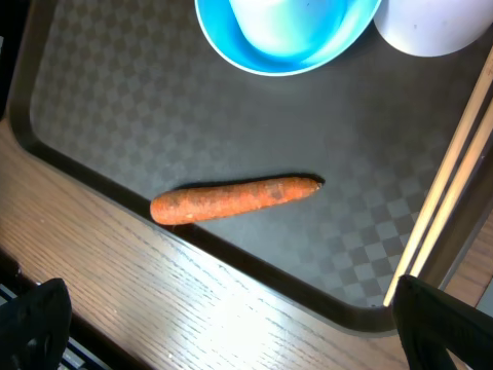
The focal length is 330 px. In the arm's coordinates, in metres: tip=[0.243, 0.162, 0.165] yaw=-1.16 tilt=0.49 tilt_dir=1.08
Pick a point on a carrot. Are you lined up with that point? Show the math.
Carrot: at (187, 206)
Going straight down, the gripper lands at: (296, 218)
Offset right in the picture: about -0.079 m
Offset up in the picture: about 0.009 m
Picture right, in the arm's axes = (cos(yaw), sin(yaw)) = (cos(-1.16), sin(-1.16)) = (0.399, -0.917)
Picture up, in the arm's axes = (-sin(yaw), cos(yaw)) = (0.917, 0.399)
Move = offset right * picture right + offset up * picture up = -0.079 * (0.399, -0.917) + 0.009 * (0.917, 0.399) = (-0.023, 0.076) m
New position = tip + move = (0.243, 0.162) + (-0.023, 0.076) = (0.220, 0.238) m
Length of the move = sqrt((-0.023)^2 + 0.076^2) = 0.079 m
Lined up (within 0.02 m)? 0.079 >= 0.02, so no
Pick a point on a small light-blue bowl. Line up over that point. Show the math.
Small light-blue bowl: at (219, 24)
Going straight down, the gripper lands at: (296, 218)
Offset right in the picture: about -0.049 m
Offset up in the picture: about 0.137 m
Picture right, in the arm's axes = (cos(yaw), sin(yaw)) = (cos(-1.16), sin(-1.16)) = (0.399, -0.917)
Picture up, in the arm's axes = (-sin(yaw), cos(yaw)) = (0.917, 0.399)
Move = offset right * picture right + offset up * picture up = -0.049 * (0.399, -0.917) + 0.137 * (0.917, 0.399) = (0.106, 0.100) m
New position = tip + move = (0.243, 0.162) + (0.106, 0.100) = (0.349, 0.262) m
Length of the move = sqrt(0.106^2 + 0.100^2) = 0.146 m
Already lined up (within 0.02 m)? 0.146 >= 0.02, so no
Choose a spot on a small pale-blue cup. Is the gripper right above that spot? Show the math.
Small pale-blue cup: at (255, 52)
Going straight down, the gripper lands at: (296, 218)
Offset right in the picture: about -0.027 m
Offset up in the picture: about 0.120 m
Picture right, in the arm's axes = (cos(yaw), sin(yaw)) = (cos(-1.16), sin(-1.16)) = (0.399, -0.917)
Picture up, in the arm's axes = (-sin(yaw), cos(yaw)) = (0.917, 0.399)
Move = offset right * picture right + offset up * picture up = -0.027 * (0.399, -0.917) + 0.120 * (0.917, 0.399) = (0.099, 0.073) m
New position = tip + move = (0.243, 0.162) + (0.099, 0.073) = (0.342, 0.235) m
Length of the move = sqrt(0.099^2 + 0.073^2) = 0.123 m
Lined up (within 0.02 m)? 0.123 >= 0.02, so no
